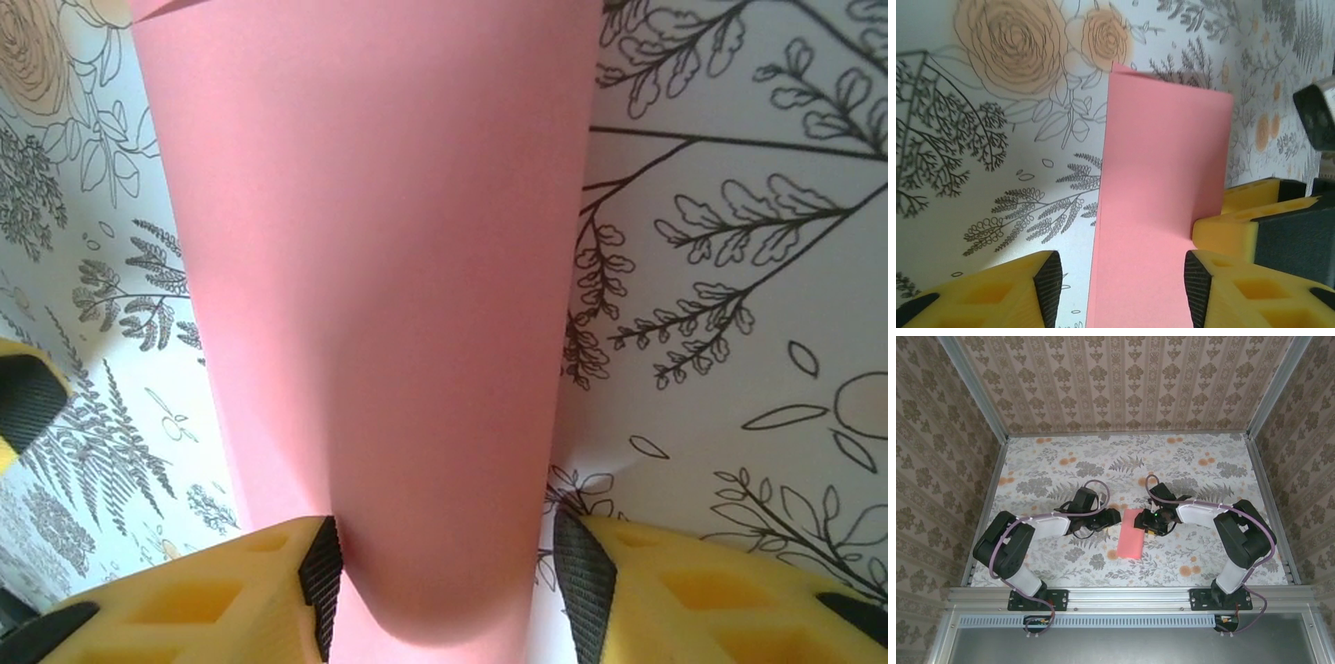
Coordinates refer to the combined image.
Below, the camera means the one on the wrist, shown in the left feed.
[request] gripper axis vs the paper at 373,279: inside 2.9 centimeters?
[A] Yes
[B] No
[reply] B
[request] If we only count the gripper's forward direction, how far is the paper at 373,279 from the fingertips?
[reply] 0.6 centimeters
